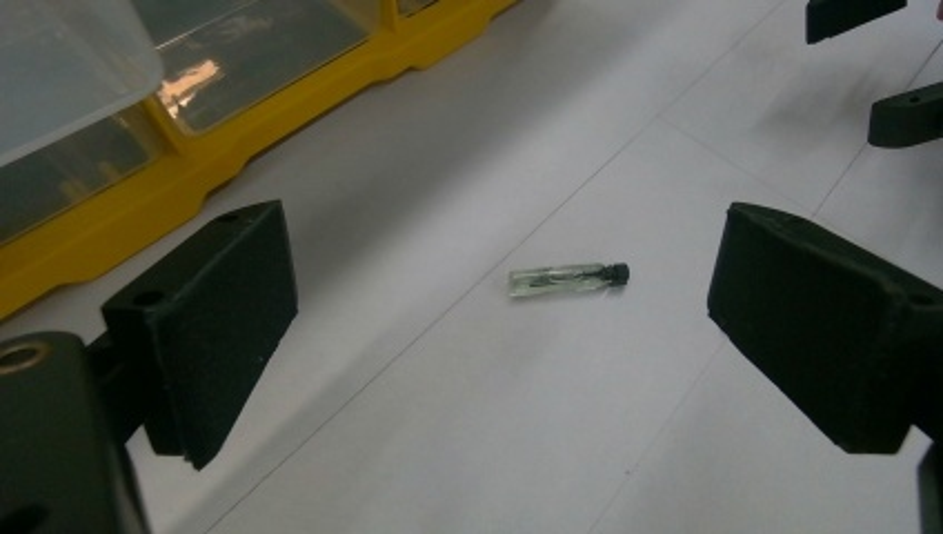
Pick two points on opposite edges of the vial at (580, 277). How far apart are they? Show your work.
Actual span: about 5.1 cm
Endpoints: (507, 284), (627, 274)
Span in pixels = sqrt((627 - 507)^2 + (284 - 274)^2) = 120 px
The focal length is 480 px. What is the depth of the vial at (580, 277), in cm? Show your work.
Depth = focal length * actual span / span in pixels = 480 * 5.1 / 120 = 20.4 cm
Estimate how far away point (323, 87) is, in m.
0.231
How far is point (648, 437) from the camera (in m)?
0.180
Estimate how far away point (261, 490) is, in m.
0.164
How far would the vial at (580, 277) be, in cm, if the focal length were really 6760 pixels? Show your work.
Depth = focal length * actual span / span in pixels = 6760 * 5.1 / 120 = 287.3 cm
